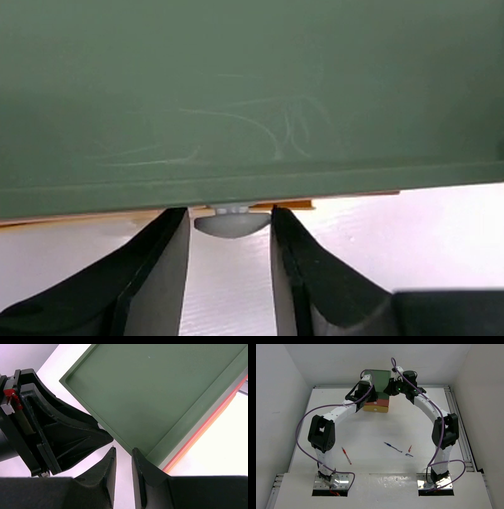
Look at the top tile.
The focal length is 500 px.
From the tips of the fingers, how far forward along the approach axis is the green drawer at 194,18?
Around 0.9 centimeters forward.
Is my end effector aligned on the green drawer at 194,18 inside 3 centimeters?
No.
